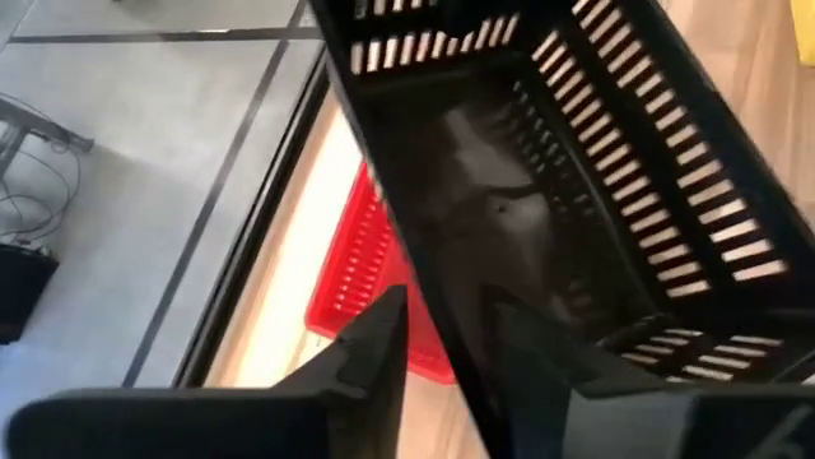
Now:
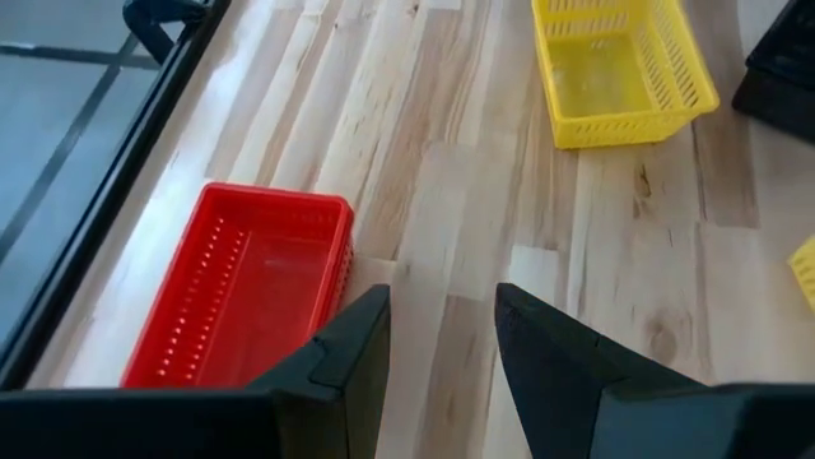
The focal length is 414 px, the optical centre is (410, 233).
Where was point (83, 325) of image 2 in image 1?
[272, 262]
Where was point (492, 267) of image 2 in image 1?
hidden
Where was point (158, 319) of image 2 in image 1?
[334, 258]
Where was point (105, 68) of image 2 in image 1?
[277, 43]
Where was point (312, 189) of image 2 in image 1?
hidden
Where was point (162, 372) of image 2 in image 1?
[338, 306]
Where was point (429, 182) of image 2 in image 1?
hidden
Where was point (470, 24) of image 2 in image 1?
out of view
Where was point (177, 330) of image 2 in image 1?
[350, 271]
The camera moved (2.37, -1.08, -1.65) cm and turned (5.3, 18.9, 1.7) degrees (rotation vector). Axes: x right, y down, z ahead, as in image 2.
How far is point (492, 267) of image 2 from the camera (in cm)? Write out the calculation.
Same point in image 1: hidden, so can't triangulate
Estimated depth ≈ 32.4 cm
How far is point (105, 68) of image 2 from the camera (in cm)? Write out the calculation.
Same point in image 1: (277, 43)
Lens distortion: small
Without the rotation = (277, 43) rotated by (-5.3, -18.9, -1.7) degrees = (105, 65)
Parallax in y = 65 - 68 = -3 px, too small to triangulate
Estimated depth ≈ 189.6 cm
